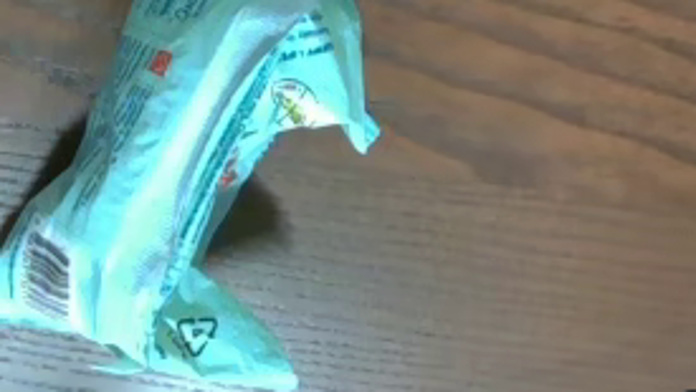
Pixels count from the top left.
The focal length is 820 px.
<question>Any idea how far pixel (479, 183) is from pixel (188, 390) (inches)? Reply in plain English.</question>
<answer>Best guess: 3.9 inches.</answer>
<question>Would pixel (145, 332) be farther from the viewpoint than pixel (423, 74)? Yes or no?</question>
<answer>no</answer>
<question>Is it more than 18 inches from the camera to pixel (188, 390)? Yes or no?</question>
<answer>no</answer>
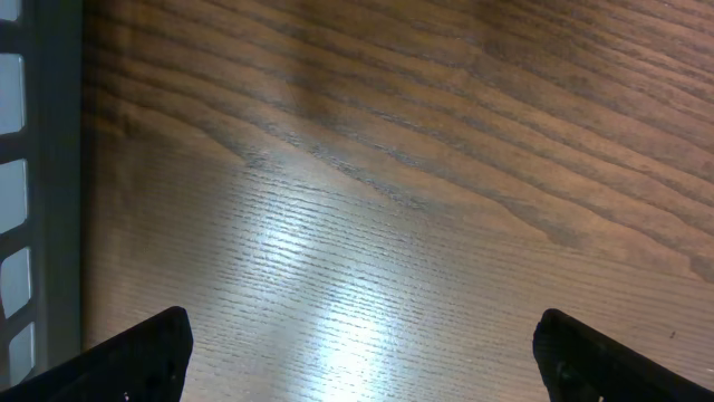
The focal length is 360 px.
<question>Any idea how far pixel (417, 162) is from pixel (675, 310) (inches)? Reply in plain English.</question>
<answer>Best guess: 6.8 inches.</answer>
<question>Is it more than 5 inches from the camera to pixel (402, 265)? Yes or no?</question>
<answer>yes</answer>
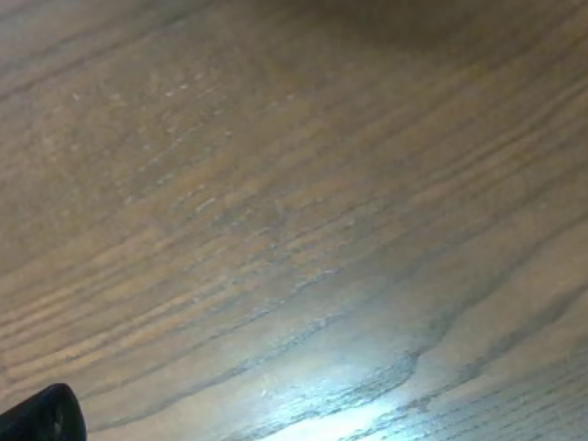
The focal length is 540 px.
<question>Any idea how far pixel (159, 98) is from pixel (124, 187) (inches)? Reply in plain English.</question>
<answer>Best guess: 1.6 inches.</answer>
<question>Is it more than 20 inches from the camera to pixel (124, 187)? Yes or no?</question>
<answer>no</answer>
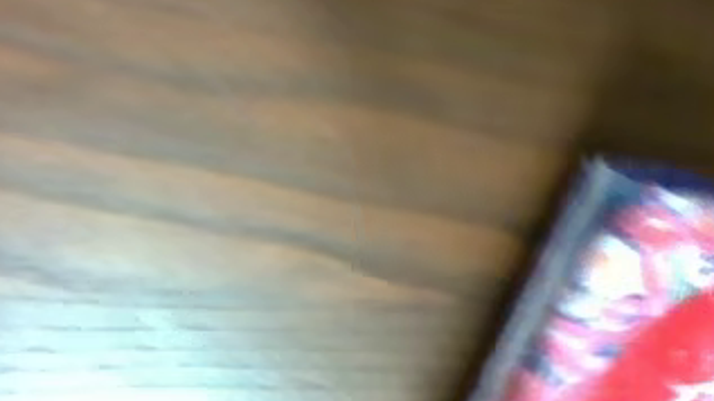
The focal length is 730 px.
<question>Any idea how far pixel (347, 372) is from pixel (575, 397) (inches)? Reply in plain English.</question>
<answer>Best guess: 2.8 inches.</answer>
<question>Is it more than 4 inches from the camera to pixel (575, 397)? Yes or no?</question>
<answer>yes</answer>
